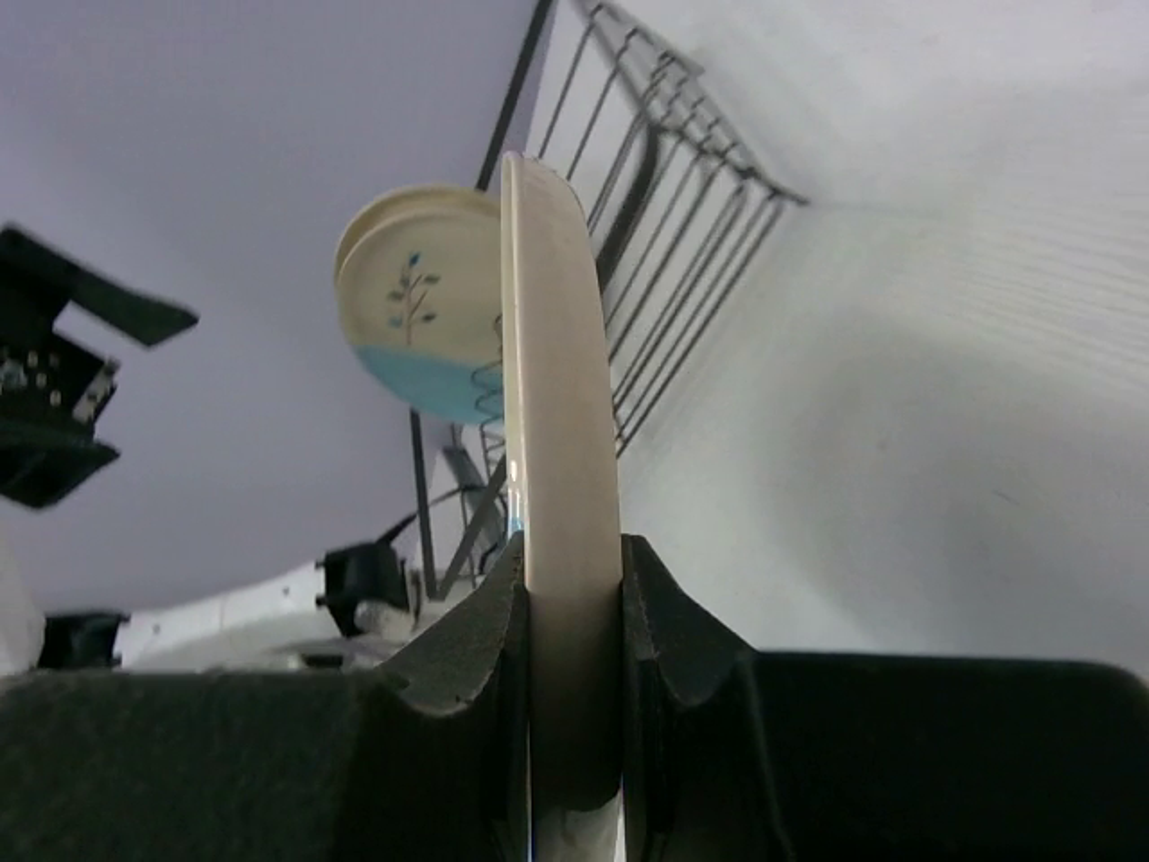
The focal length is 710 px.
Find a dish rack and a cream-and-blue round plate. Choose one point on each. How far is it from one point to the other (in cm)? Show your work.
Dish rack: at (679, 202), depth ≈ 49.5 cm
Cream-and-blue round plate: at (417, 259), depth ≈ 55.8 cm
Gap across the image ≈ 20.0 cm
Depth gap = 55.8 − 49.5 = 6.3 cm
Distance = √(gap across the image² + depth gap²) = √(20.0² + 6.3²) = 21.0 cm
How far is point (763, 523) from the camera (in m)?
0.38
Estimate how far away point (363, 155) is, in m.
0.80
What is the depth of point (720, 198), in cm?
45.1
